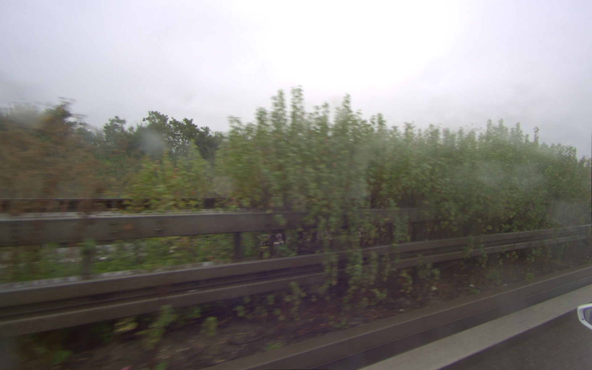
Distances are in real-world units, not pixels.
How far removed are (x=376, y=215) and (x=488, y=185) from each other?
2.37m

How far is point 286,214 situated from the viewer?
3.02 m

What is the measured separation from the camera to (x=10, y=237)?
6.79 feet

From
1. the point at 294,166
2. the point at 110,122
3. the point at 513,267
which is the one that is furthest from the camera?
the point at 110,122

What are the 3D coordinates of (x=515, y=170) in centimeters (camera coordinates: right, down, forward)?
(350, -25, 488)

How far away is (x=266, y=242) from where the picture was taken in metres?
3.14

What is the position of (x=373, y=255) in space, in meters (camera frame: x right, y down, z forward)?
(0.76, 0.67, 3.10)

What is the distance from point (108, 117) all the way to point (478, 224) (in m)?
27.9

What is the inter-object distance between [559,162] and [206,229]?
7.20 meters

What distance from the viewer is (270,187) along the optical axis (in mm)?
3302

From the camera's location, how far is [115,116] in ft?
82.8

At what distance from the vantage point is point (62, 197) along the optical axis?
10.4 feet

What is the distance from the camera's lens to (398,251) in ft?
12.4

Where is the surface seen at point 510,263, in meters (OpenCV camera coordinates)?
(3.65, 1.26, 5.22)

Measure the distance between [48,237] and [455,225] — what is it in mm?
4627

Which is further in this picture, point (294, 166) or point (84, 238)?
point (294, 166)

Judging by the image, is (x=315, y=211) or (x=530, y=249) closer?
(x=315, y=211)

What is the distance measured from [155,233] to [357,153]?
2165 millimetres

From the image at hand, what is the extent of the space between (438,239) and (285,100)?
272 centimetres

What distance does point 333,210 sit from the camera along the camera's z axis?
310 centimetres

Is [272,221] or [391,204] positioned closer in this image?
[272,221]

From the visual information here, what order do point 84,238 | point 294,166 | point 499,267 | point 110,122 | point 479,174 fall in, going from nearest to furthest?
point 84,238 → point 294,166 → point 479,174 → point 499,267 → point 110,122

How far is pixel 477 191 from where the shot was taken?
415cm
